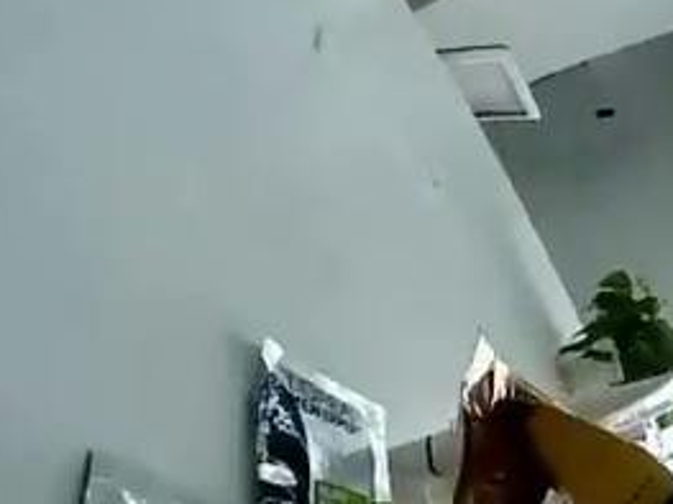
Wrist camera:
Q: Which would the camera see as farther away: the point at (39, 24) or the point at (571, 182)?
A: The point at (571, 182) is the more distant one.
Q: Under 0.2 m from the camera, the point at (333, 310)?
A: No
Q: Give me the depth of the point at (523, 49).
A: The camera is 2.77 m from the point at (523, 49).
